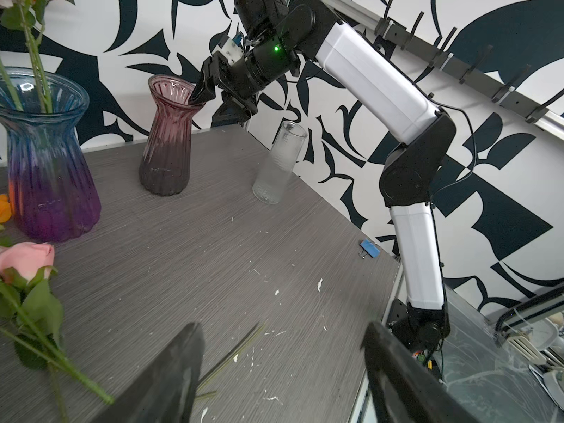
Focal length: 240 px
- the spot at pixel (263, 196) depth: 65.2 cm
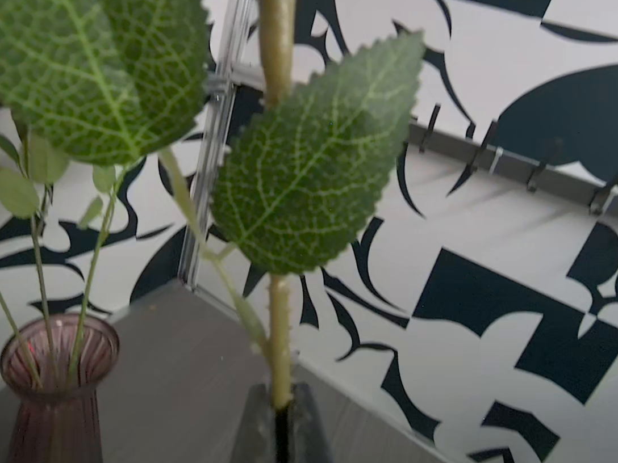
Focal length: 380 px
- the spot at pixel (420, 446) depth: 68.2 cm
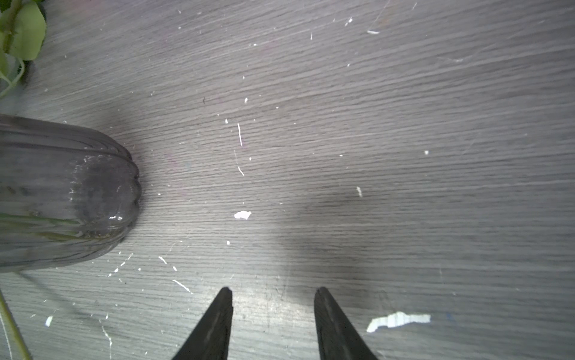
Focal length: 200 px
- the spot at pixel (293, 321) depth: 13.1 cm
